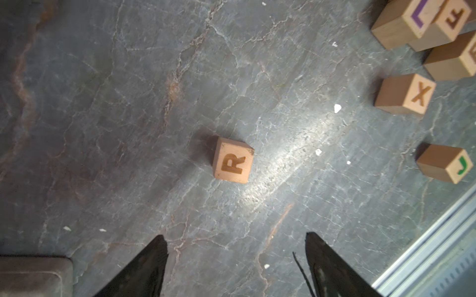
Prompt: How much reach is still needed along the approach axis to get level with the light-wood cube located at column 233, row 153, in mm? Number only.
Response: 62

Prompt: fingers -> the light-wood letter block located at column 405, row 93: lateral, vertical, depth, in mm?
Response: 166 to the right; 59 up; 106 forward

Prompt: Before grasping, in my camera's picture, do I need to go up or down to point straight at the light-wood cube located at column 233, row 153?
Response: up

